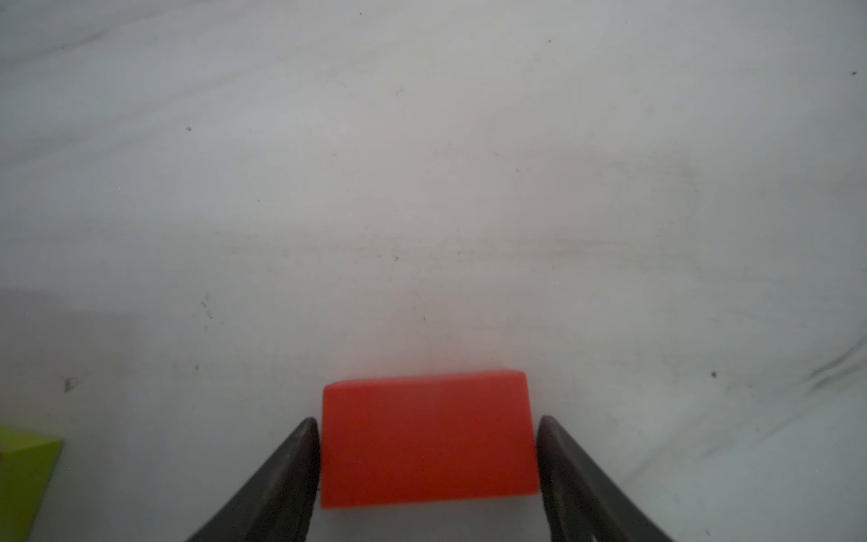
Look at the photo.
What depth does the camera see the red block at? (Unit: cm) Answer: 8.7
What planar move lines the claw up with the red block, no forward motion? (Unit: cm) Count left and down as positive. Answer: (-0.1, -0.7)
